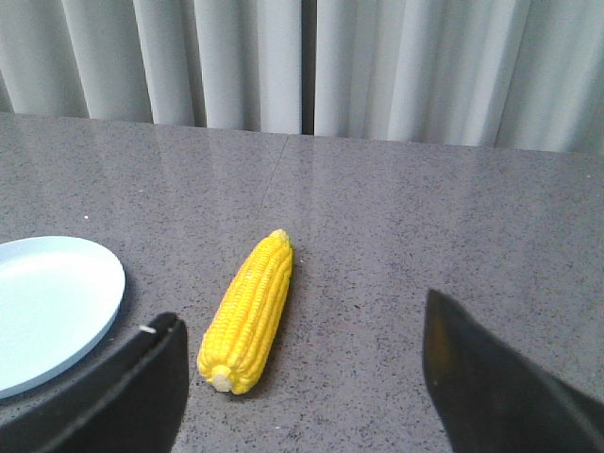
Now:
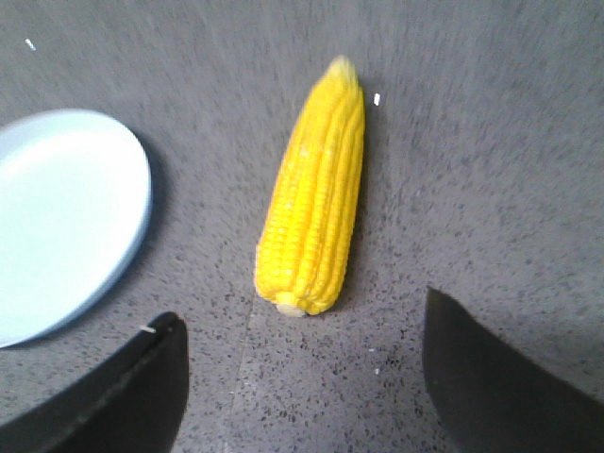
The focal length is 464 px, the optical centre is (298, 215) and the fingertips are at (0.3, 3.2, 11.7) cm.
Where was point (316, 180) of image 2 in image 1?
[254, 293]
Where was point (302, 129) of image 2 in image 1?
[248, 263]
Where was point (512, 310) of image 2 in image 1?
[381, 404]
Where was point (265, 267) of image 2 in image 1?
[209, 344]
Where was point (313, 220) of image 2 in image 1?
[249, 317]
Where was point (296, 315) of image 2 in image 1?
[224, 389]
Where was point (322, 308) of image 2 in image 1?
[245, 387]
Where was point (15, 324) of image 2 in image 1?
out of view
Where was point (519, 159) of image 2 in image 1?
[392, 309]
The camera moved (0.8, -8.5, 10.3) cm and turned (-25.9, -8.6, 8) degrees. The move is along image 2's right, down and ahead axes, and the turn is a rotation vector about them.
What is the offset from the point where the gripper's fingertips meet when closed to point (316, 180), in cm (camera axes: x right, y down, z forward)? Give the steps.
Match in image 1: (254, 293)
Lens distortion: small
With the camera's turn undone = (254, 293) rotated by (25.9, 8.6, -8) degrees = (321, 80)
Disparity in y = 80 − 180 = -100 px
Pixels from centre = 80 − 215 = -135 px
Depth = (focal length × move down − pixels from centre × move ahead) / disparity = (464 × (-8.5) − (-135) × 10.3) / (-100) = (-3944 − (-1390.5)) / (-100) = -2553.5 / (-100) = 25.5 cm
Right of the camera = (x − centre x) × depth / focal length = (316 − 298) × 25.5 / 464 = 1.0 cm
Down from the camera = (y − centre y) × depth / focal length = (180 − 215) × 25.5 / 464 = -1.9 cm
Offset = (right, down, depth) − fingertips = (1.0, -1.9, 25.5) − (0.3, 3.2, 11.7) = (0.7, -5.1, 13.8) cm
Would the fingertips close on that exact spot? no
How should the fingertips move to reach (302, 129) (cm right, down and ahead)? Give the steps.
Match in image 1: (248, 263)
Lens distortion: small
With the camera's turn undone = (248, 263) rotated by (25.9, 8.6, -8) degrees = (310, 49)
Disparity in y = 49 − 129 = -80 px
Pixels from centre = 49 − 215 = -166 px
Depth = (focal length × move down − pixels from centre × move ahead) / disparity = (464 × (-8.5) − (-166) × 10.3) / (-80) = (-3944 − (-1709.8)) / (-80) = -2234.2 / (-80) = 27.9 cm
Right of the camera = (x − centre x) × depth / focal length = (302 − 298) × 27.9 / 464 = 0.2 cm
Down from the camera = (y − centre y) × depth / focal length = (129 − 215) × 27.9 / 464 = -5.2 cm
Offset = (right, down, depth) − fingertips = (0.2, -5.2, 27.9) − (0.3, 3.2, 11.7) = (-0.1, -8.4, 16.2) cm
Would the fingertips close on that exact spot? no
